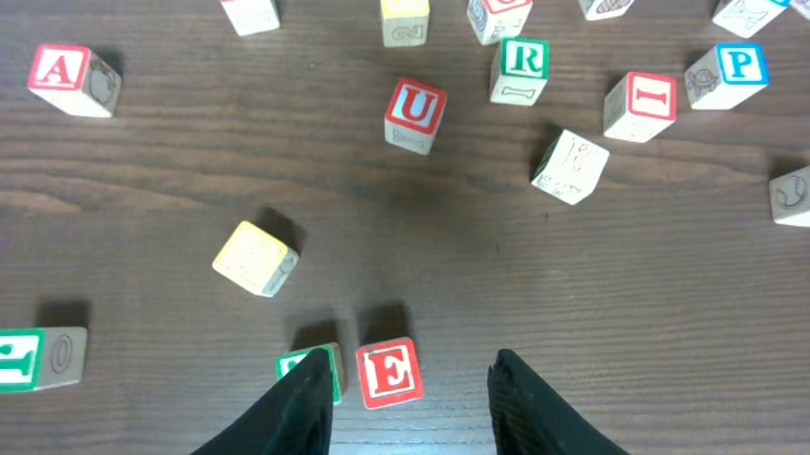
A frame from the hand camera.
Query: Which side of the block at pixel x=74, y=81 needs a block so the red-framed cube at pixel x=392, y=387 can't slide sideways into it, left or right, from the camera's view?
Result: right
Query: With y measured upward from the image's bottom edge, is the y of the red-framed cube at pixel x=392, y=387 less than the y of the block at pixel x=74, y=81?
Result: yes
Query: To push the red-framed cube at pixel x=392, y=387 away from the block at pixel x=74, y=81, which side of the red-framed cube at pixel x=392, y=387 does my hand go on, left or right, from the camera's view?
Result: left
